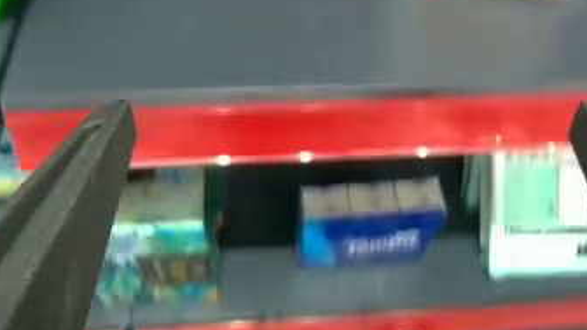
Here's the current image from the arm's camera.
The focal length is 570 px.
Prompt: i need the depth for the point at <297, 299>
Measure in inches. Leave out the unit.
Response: 27.8

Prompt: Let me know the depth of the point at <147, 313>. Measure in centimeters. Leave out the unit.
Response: 70.1

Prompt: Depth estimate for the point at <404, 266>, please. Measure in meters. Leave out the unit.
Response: 0.724

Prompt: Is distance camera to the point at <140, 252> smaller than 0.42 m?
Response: No.

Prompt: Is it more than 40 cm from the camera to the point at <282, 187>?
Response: Yes.

